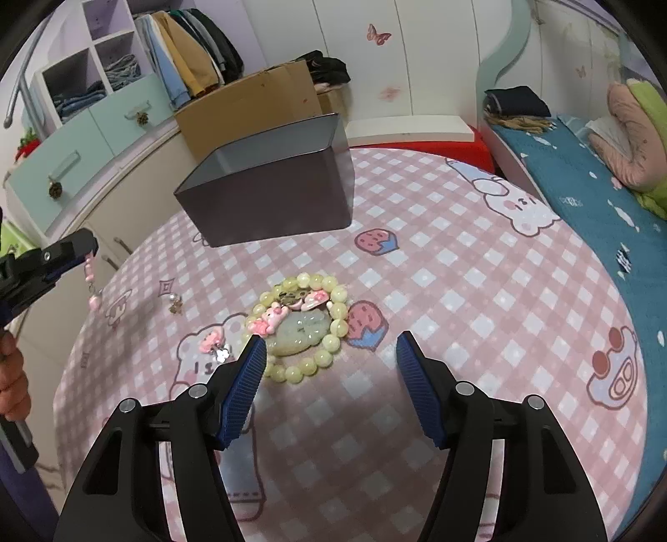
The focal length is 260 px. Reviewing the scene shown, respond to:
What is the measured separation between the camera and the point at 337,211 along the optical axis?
0.623 feet

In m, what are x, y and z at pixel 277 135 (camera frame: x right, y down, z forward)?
(-0.052, -0.144, 0.230)

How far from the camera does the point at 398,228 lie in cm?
18.8

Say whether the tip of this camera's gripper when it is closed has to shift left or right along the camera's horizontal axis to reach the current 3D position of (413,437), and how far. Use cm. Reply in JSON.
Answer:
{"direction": "right", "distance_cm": 3.9}

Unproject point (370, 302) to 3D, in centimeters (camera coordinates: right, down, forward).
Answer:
(2.5, 1.5, 15.5)

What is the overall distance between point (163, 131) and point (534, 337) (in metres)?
1.227

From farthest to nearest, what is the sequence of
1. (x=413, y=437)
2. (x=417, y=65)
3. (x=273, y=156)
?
(x=417, y=65) > (x=273, y=156) > (x=413, y=437)

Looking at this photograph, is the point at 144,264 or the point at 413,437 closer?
the point at 413,437

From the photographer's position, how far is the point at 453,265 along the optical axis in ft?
0.508

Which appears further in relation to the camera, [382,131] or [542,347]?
[382,131]

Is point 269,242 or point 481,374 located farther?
point 269,242

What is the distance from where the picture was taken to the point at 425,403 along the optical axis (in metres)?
0.078

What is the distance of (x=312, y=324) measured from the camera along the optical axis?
146 millimetres

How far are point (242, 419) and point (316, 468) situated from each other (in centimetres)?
5.1

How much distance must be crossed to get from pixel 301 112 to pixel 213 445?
915mm

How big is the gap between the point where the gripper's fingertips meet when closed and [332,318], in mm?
22

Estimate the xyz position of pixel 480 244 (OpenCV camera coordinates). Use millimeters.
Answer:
(107, -23, 159)

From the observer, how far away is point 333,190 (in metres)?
0.175

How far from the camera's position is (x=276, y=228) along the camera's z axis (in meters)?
0.209

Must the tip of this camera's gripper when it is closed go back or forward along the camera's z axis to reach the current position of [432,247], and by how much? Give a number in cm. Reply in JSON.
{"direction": "forward", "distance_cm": 3.9}

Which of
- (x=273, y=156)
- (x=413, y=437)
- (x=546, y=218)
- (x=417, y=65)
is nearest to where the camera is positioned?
(x=413, y=437)

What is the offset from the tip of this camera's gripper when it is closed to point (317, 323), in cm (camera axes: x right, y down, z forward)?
(-0.7, -1.0, 1.7)

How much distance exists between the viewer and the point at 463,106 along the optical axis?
1.053 m

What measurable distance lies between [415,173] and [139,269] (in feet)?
1.106

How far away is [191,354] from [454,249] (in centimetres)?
20.0

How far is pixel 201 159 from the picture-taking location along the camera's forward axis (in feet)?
2.794

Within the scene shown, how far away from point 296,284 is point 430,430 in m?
0.112
